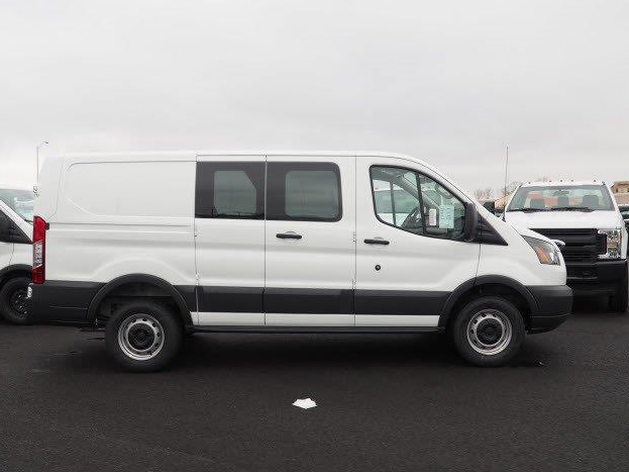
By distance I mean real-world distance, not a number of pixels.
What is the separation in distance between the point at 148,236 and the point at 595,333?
571cm

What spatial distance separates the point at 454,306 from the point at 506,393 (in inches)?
43.8

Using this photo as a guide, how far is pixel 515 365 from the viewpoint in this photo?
6.24m

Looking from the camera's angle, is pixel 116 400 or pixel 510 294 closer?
pixel 116 400

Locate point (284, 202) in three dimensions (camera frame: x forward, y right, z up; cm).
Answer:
(594, -29, 32)

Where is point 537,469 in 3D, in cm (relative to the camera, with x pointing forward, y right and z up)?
(374, 137, -143)

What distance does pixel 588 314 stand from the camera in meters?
9.37

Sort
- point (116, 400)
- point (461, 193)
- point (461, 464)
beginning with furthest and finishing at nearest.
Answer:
point (461, 193)
point (116, 400)
point (461, 464)

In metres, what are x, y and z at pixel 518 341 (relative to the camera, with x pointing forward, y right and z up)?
(6.05, 2.02, -1.04)

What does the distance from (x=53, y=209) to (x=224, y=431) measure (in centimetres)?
294

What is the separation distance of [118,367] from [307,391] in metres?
2.13

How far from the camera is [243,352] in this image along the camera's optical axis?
22.7ft

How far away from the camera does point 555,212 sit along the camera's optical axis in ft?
32.3

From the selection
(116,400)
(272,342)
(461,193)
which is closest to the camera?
(116,400)

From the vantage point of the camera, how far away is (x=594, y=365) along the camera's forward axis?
20.4 feet

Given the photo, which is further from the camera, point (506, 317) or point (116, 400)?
point (506, 317)

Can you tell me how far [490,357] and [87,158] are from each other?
4447mm

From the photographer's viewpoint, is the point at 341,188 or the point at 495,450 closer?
the point at 495,450

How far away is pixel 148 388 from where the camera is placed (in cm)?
552

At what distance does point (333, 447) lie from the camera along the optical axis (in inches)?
162

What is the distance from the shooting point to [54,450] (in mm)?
4079

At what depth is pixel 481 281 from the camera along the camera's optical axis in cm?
598

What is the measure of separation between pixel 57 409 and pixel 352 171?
335 cm
